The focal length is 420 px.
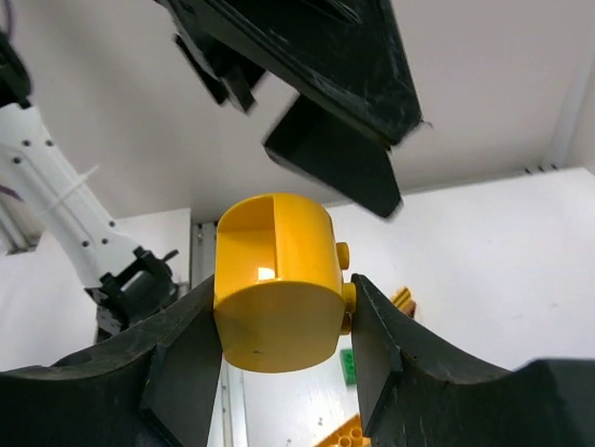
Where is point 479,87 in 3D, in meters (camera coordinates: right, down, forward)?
(0.330, -0.246, 0.762)

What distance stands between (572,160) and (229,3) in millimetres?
939

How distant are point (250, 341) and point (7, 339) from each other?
2.040 ft

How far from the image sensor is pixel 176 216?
0.782 metres

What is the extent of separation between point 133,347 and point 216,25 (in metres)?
0.089

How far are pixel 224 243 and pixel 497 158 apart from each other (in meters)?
0.863

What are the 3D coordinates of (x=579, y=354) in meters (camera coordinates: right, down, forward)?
(0.347, 0.161, 0.507)

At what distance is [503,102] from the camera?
2.583 feet

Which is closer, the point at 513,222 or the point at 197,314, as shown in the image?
the point at 197,314

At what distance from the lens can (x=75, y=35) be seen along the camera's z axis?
60.0 cm

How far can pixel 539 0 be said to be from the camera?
0.688 metres

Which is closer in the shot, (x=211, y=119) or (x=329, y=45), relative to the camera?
(x=329, y=45)

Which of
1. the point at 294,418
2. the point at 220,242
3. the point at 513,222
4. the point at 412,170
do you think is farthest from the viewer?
the point at 412,170

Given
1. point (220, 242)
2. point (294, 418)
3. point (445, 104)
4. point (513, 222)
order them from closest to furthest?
point (220, 242) < point (294, 418) < point (513, 222) < point (445, 104)

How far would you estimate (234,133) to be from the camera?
0.730m

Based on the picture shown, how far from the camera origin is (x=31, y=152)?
1.362 feet

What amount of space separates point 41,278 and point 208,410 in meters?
0.691

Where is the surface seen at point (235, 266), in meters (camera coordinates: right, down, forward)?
(-0.017, 0.012, 0.119)

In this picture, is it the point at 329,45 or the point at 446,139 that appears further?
the point at 446,139

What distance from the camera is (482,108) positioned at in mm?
787

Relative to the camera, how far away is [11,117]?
0.402 metres

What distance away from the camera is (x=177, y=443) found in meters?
0.089

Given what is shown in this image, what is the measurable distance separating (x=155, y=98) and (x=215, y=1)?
60.9 cm
